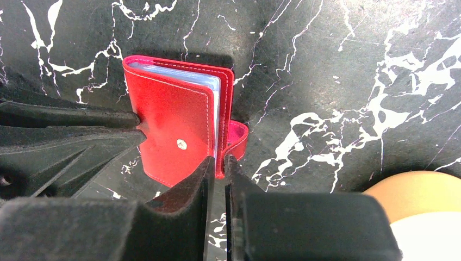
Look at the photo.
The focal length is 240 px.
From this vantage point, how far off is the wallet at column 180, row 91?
6in

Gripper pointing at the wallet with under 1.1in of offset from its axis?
No

